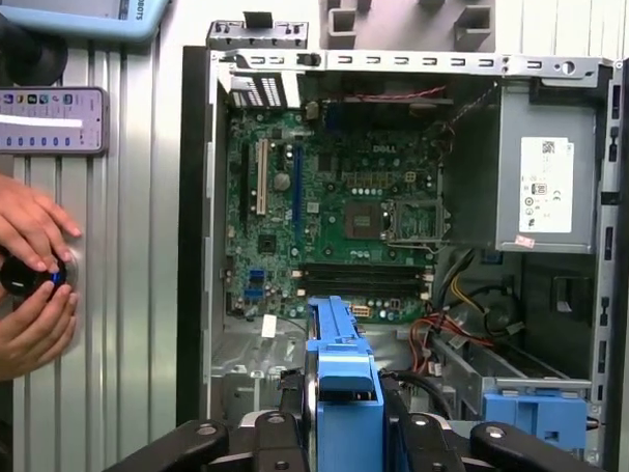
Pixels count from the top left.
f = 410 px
Query: The disk at (341, 373) to the spot at pixel (62, 356), how far?
(a) 49.9 centimetres
(b) 32.1 centimetres
Result: (a)
Query: how far apart the spot at pixel (311, 114) and the spot at pixel (542, 167)
(a) 13.7 centimetres
(b) 8.0 centimetres
(c) 23.6 centimetres
(d) 40.8 centimetres
Result: (c)
Query: i need the depth for the disk at (341, 373)
(a) 22.1 centimetres
(b) 13.4 centimetres
Result: (b)
Query: Depth reading at the spot at pixel (197, 55)?
(a) 3.3 centimetres
(b) 15.0 centimetres
(c) 32.1 centimetres
(d) 7.0 centimetres
Result: (c)
Query: Is it more than 20 centimetres from the camera to the spot at pixel (62, 356)?
(a) No
(b) Yes
Result: (b)
